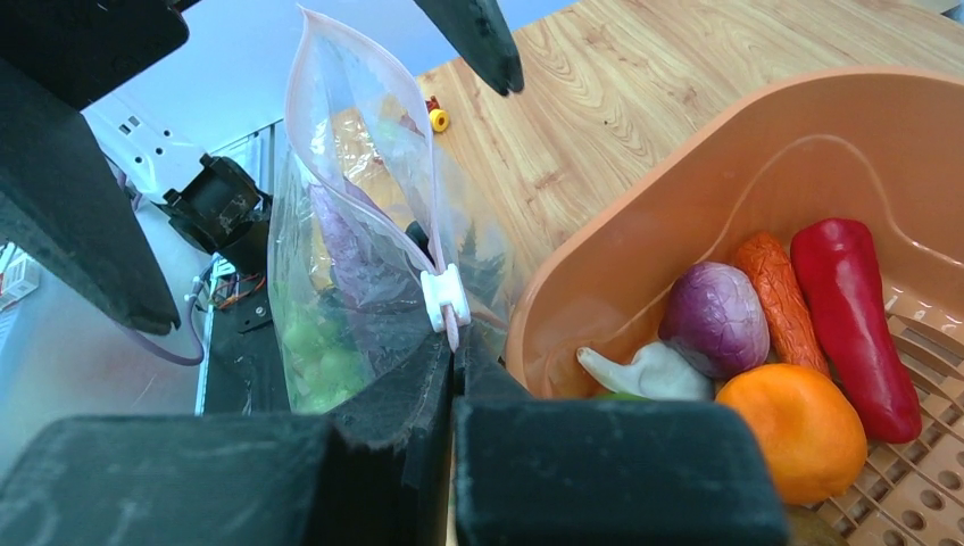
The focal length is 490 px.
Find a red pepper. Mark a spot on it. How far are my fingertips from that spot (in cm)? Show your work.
Where the fingertips would meet: at (457, 329), depth: about 14.9 cm
Red pepper: at (831, 249), depth: about 30.9 cm
Forward = object depth - fingertip depth = 30.9 - 14.9 = 16.0 cm
Right of the fingertips: about 23.3 cm
Down from the fingertips: about -3.1 cm
Distance = sqrt(forward^2 + right^2 + down^2) = sqrt(16.0^2 + 23.3^2 + (-3.1)^2) = 28.4 cm
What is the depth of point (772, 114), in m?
0.279
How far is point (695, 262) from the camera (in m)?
0.339
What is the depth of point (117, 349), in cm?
58.9
